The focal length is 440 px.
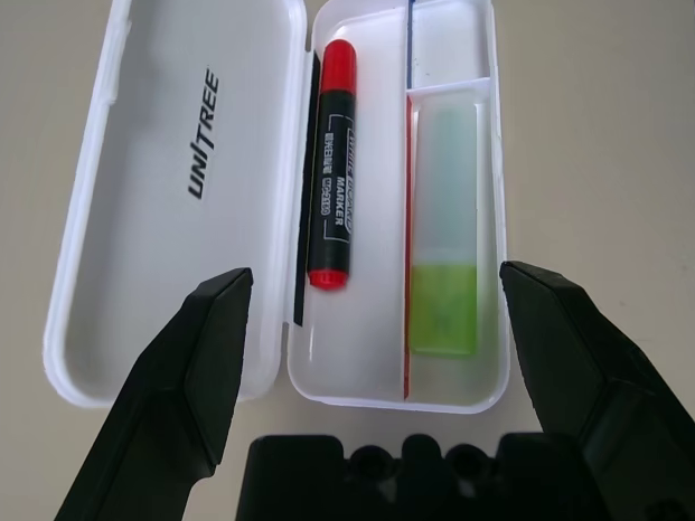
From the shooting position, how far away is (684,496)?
61 millimetres

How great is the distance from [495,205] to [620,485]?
128mm

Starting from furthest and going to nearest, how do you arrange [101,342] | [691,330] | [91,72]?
[91,72], [691,330], [101,342]

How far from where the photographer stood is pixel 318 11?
24.4 cm

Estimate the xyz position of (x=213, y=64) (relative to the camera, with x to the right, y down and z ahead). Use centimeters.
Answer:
(-5.4, -8.0, 17.8)

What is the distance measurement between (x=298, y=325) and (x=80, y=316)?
3.33 inches

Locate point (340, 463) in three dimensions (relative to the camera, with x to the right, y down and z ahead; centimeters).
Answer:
(-0.1, 2.8, 6.1)

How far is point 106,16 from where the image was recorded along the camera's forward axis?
0.965 feet

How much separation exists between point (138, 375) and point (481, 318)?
0.423ft

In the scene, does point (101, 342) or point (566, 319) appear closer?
point (566, 319)

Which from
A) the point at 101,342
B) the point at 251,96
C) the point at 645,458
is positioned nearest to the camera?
the point at 645,458

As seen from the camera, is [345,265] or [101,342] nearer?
[101,342]

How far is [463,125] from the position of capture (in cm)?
19.6

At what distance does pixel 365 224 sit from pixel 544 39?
0.12 meters

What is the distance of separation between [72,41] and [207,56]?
190 millimetres

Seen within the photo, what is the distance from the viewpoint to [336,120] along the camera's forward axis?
0.20 metres

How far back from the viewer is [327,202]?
7.58 inches

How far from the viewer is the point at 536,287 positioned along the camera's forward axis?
3.89 inches

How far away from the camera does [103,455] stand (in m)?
0.07

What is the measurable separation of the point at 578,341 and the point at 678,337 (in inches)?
4.19

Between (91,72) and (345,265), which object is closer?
(345,265)

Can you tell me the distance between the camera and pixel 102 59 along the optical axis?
138 mm

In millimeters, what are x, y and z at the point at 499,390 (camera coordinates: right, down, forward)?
(56, 48, 161)
